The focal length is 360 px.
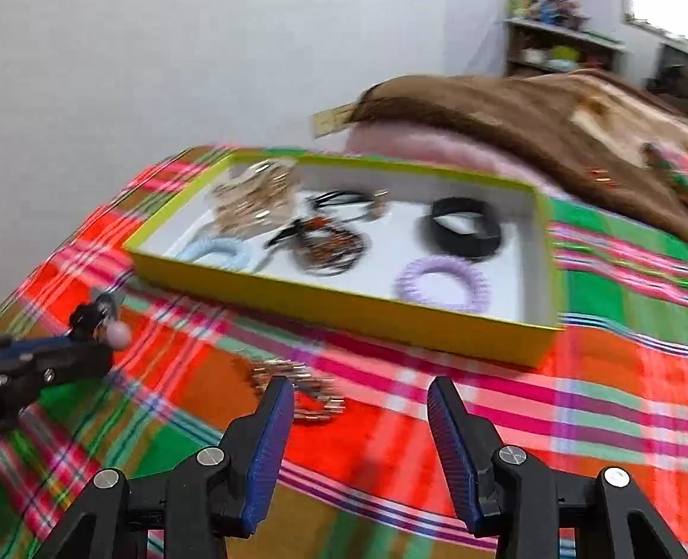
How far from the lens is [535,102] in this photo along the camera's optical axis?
0.503 metres

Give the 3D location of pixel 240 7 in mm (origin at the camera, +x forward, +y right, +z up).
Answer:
(766, -291, 749)

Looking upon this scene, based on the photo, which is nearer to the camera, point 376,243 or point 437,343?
point 437,343

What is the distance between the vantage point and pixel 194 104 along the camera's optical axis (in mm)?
845

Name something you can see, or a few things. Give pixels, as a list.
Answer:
- purple coil tie (444, 282)

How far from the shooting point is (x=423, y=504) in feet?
0.410

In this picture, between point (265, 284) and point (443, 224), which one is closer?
point (265, 284)

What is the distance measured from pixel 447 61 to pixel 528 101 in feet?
4.023

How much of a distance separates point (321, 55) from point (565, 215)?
105.7 centimetres

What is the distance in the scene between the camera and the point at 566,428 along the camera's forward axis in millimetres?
140

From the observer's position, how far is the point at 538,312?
0.187 meters

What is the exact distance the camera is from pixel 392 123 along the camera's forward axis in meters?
0.481

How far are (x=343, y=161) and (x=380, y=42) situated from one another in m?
1.185

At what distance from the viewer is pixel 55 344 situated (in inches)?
5.03

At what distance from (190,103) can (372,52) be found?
71.4 centimetres

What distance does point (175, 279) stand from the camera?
0.723 feet

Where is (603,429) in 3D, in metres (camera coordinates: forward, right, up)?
(0.135, 0.128, -0.073)
